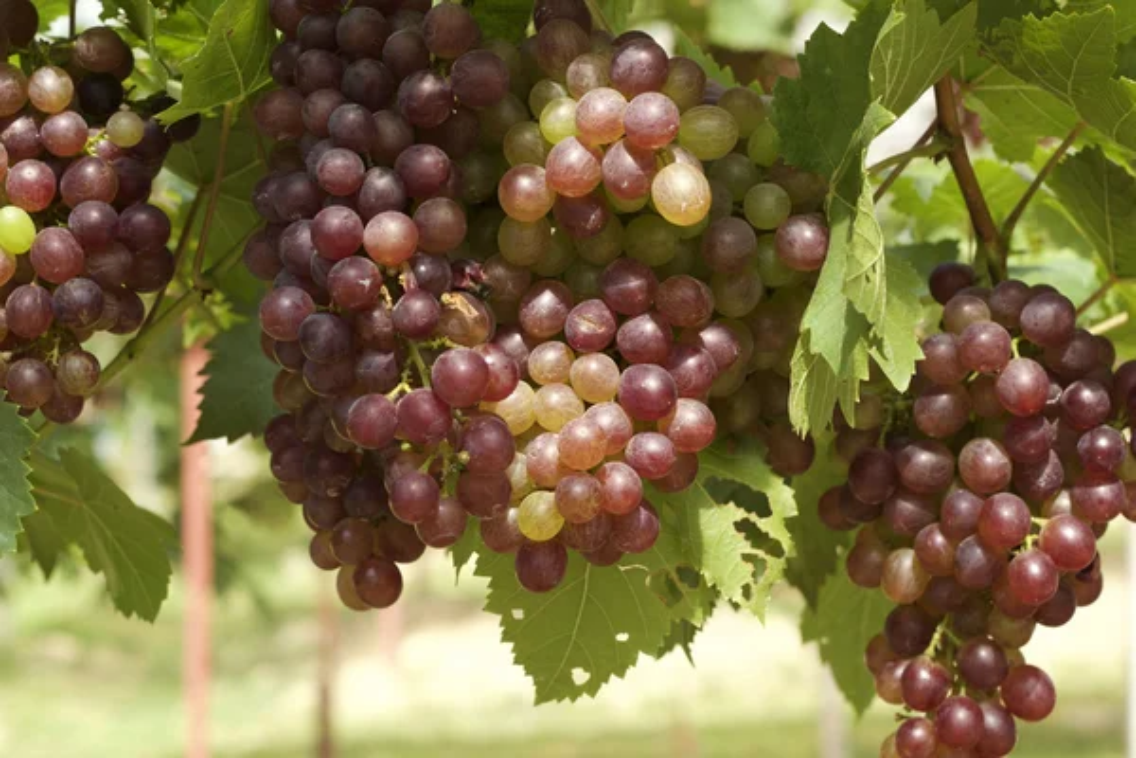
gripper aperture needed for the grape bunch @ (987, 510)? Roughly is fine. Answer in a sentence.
The width across the grape bunch @ (987, 510) works out to 118 millimetres.
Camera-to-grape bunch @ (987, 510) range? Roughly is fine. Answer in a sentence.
The range from the camera to the grape bunch @ (987, 510) is 816 millimetres.
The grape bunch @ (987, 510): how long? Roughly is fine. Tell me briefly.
Physically, the grape bunch @ (987, 510) is about 182 millimetres in length.
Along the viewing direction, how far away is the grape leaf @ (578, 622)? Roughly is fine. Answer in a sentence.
The distance from the camera to the grape leaf @ (578, 622) is 853 millimetres.
